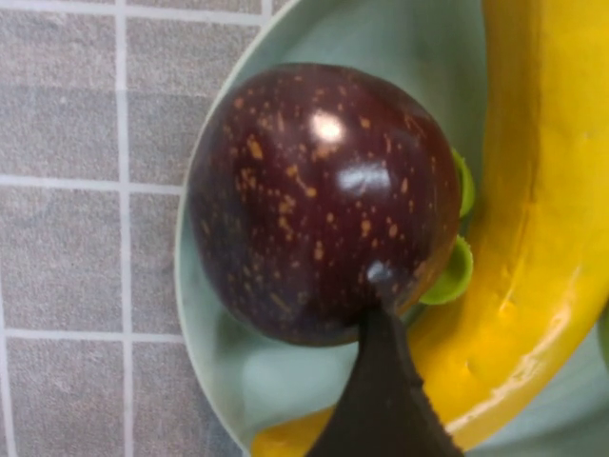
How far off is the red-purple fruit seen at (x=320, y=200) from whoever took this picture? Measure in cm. 11.3
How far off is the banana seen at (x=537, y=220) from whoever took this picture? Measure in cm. 13.4
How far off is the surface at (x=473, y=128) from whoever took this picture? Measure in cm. 15.9
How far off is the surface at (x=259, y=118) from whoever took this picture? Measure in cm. 11.7
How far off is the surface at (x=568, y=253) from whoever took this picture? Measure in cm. 13.3
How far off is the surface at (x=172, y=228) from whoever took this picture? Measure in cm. 17.1
